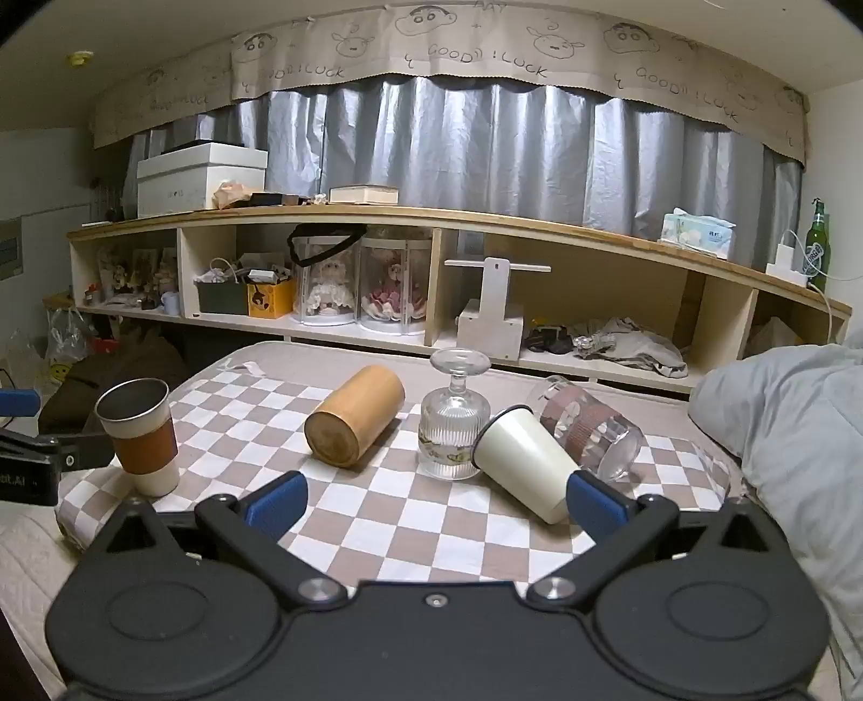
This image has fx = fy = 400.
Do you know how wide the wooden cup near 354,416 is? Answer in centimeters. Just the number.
7.1
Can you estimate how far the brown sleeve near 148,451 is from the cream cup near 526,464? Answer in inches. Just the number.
14.3
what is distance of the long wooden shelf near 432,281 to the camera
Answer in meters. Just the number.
0.804
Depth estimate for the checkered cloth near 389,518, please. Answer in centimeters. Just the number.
35.8
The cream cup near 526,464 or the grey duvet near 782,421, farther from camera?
grey duvet
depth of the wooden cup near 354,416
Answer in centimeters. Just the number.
40.5
